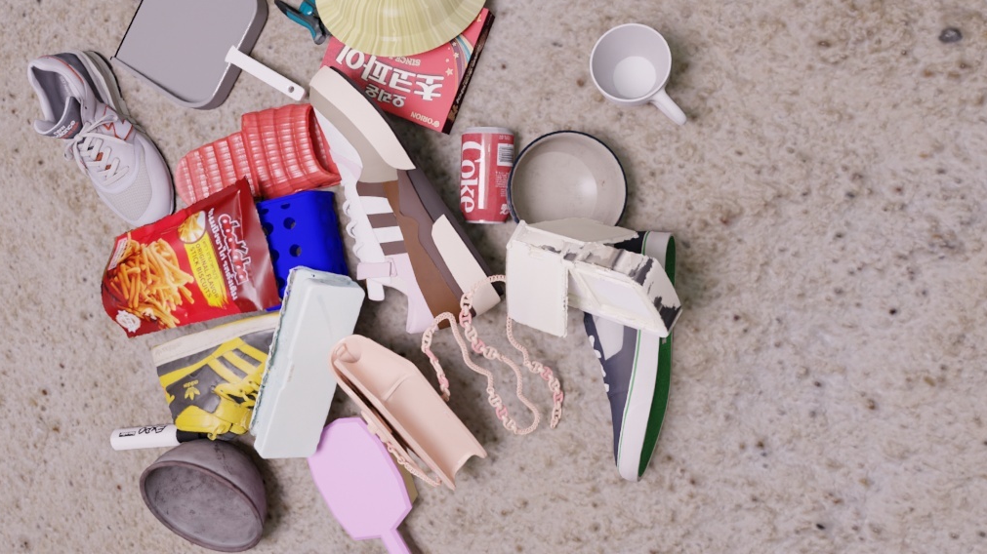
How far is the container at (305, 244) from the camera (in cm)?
96.3
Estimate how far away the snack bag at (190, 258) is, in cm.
96.5
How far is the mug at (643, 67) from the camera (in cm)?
84.9
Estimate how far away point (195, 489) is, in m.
0.95
